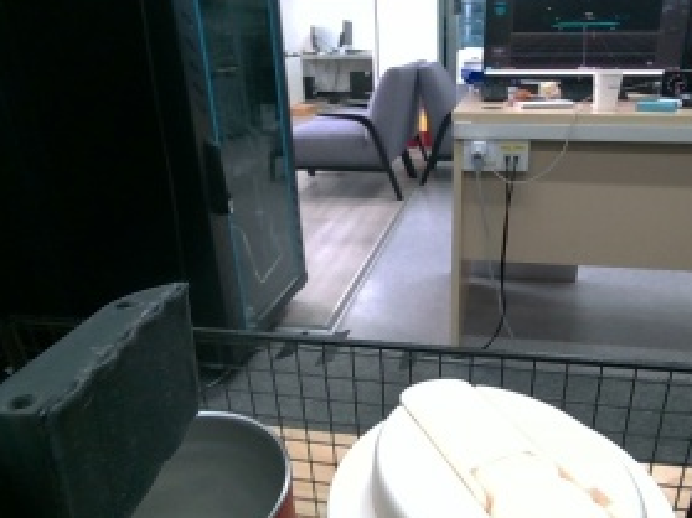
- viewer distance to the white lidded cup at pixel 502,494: 0.11 metres
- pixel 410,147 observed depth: 3.78 metres
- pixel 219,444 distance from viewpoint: 0.22 metres
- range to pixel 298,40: 4.52 metres
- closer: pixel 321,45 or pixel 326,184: pixel 326,184
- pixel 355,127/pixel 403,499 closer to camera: pixel 403,499
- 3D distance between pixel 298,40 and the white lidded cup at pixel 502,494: 4.80 metres
